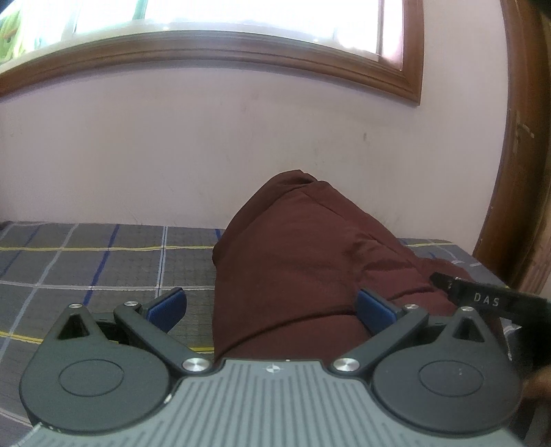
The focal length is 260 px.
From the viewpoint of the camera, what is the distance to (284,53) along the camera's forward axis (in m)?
0.397

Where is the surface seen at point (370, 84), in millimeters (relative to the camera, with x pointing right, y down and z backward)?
(202, -316, -454)

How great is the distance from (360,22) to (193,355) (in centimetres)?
72.6

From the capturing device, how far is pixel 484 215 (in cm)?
71.2

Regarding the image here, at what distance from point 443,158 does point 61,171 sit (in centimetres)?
91.3

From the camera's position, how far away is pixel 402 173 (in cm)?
55.1

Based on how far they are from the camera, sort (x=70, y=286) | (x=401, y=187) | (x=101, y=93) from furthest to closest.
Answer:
1. (x=401, y=187)
2. (x=101, y=93)
3. (x=70, y=286)

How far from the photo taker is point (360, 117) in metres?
0.481

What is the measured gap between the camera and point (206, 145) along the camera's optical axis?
0.436 metres

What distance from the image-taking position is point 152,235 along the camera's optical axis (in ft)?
1.502

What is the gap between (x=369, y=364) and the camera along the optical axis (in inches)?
2.39

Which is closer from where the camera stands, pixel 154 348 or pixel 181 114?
pixel 154 348

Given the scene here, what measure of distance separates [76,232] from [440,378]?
576mm

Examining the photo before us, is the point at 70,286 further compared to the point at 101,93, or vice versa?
the point at 101,93

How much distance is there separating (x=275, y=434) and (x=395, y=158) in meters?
0.605

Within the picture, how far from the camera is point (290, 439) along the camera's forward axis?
0.037 m

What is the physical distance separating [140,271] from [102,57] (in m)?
0.405

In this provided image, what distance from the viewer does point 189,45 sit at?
352 mm

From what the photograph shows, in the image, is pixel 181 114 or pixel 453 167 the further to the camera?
pixel 453 167

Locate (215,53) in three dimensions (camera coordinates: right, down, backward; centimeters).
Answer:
(-10.6, -32.1, -37.0)

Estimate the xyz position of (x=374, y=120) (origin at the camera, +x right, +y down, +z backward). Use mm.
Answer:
(216, -243, -489)

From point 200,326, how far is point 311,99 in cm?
43.2

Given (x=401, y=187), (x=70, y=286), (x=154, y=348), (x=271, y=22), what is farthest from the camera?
(x=401, y=187)
